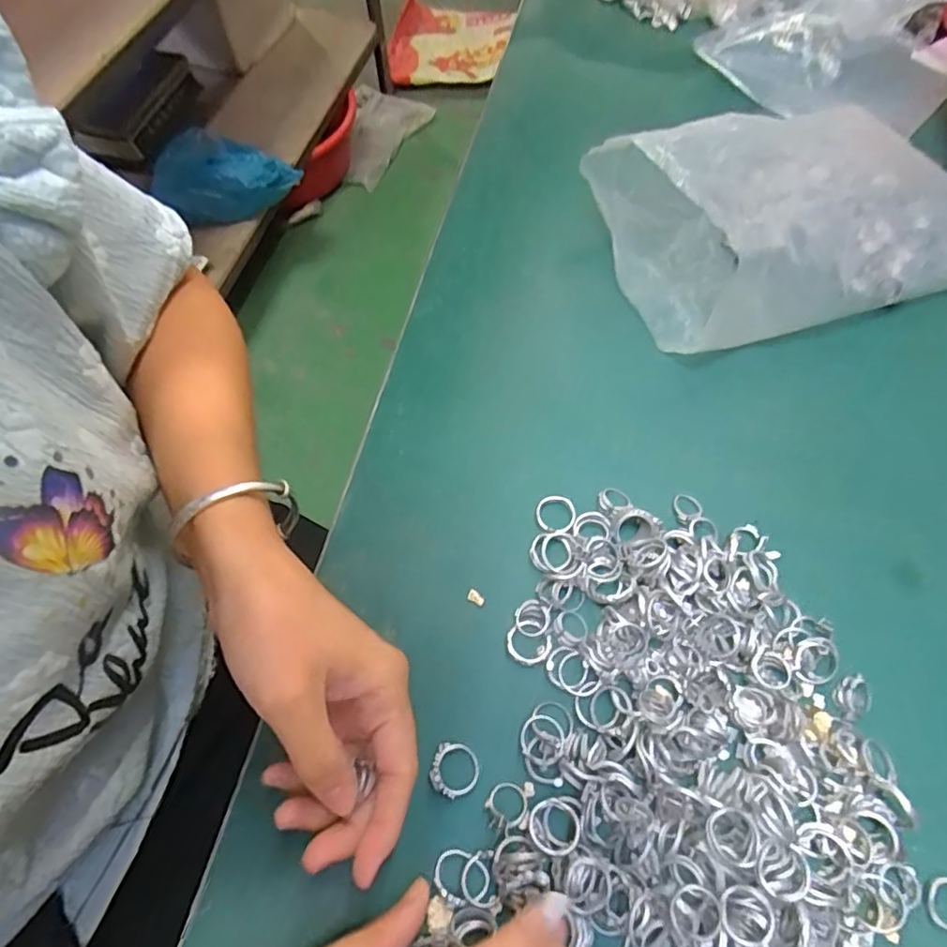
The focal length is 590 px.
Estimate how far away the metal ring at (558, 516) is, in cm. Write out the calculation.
Opposite edges: (534, 513), (576, 513)
Actual size ≈ 2.3 cm
Size in pixels = 576 - 534 = 42 px
Distance from the camera = focal length * actual size / size in pixels = 590 * 2.3 / 42 = 32.3 cm
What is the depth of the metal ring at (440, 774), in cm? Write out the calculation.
Opposite edges: (453, 742), (453, 800)
Actual size ≈ 2.6 cm
Size in pixels = 800 - 742 = 58 px
Distance from the camera = focal length * actual size / size in pixels = 590 * 2.6 / 58 = 26.4 cm
